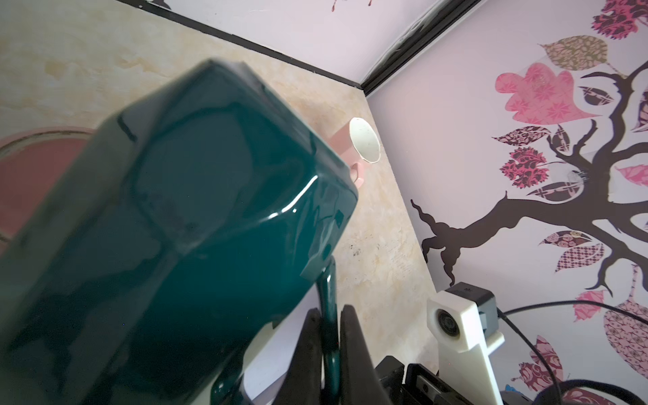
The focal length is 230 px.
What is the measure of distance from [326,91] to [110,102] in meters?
0.419

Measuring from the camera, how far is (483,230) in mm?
596

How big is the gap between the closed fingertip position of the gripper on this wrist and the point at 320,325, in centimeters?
1.5

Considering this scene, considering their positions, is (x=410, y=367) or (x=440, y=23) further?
(x=440, y=23)

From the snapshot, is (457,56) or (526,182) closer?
(526,182)

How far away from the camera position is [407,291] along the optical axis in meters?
0.535

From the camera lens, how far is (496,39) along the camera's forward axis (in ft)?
1.770

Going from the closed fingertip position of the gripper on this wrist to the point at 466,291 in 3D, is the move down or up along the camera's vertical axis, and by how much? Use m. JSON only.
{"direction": "down", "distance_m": 0.027}

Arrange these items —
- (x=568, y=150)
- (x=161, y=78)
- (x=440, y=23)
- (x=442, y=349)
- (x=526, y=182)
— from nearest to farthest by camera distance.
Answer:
(x=442, y=349)
(x=161, y=78)
(x=568, y=150)
(x=526, y=182)
(x=440, y=23)

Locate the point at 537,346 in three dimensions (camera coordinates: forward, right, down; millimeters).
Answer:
(541, 504, 342)

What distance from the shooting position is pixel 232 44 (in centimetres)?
40.3

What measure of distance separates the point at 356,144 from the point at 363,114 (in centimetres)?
28.5

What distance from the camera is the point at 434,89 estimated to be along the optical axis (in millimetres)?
643

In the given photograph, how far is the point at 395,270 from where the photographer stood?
0.529m

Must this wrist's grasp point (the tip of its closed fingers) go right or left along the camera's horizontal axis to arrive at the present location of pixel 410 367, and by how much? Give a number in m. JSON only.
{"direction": "right", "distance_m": 0.081}

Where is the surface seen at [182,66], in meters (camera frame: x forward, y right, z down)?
(0.327, -0.209, -0.173)

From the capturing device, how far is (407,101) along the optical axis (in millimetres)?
698

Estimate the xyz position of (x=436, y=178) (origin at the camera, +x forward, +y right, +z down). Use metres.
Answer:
(0.663, 0.322, -0.043)

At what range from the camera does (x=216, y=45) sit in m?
0.380

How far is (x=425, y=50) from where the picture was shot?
0.649 m

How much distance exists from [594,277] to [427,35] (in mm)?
649

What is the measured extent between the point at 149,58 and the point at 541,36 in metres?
0.739

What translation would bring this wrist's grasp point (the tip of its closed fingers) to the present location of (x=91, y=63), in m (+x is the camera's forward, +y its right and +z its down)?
(0.158, -0.264, -0.188)

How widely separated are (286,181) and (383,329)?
47.0 centimetres

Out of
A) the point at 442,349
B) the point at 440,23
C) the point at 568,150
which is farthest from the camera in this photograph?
the point at 440,23

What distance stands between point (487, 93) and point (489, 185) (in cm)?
21.4

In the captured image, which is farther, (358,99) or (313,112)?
(358,99)
